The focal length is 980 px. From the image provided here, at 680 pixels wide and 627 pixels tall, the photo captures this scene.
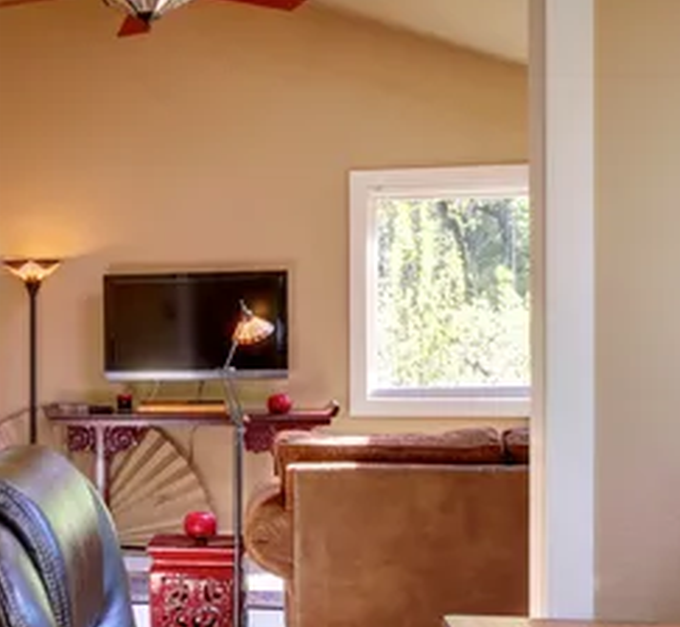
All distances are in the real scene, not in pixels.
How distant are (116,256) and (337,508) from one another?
3222mm

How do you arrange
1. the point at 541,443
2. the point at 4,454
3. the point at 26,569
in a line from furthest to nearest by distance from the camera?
the point at 541,443
the point at 4,454
the point at 26,569

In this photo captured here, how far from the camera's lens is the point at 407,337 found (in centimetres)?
570

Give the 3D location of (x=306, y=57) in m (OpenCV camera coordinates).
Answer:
(-0.18, -1.49, 5.96)

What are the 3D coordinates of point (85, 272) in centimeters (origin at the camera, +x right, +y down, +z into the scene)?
(-151, -23, 615)

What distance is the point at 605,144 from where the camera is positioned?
2.09 metres

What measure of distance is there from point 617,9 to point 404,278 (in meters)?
3.68

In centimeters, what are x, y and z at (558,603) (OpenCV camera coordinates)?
(47, 63, 205)

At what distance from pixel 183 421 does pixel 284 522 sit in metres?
2.03

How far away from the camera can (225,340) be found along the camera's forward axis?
5.77 m

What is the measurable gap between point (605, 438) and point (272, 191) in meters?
4.08

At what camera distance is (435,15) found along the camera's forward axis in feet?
17.0

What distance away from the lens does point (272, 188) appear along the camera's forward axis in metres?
5.92

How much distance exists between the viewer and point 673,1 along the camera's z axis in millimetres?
2083

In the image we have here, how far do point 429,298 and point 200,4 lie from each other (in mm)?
2204

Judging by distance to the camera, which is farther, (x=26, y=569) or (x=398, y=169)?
(x=398, y=169)

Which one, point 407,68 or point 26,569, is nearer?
point 26,569

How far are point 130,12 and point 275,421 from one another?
7.27 ft

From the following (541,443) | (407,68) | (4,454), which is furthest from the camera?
(407,68)

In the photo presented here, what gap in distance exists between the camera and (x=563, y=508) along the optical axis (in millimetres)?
2059

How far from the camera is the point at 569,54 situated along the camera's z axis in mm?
2109

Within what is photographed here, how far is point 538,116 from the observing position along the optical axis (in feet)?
7.05

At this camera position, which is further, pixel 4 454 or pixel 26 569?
pixel 4 454
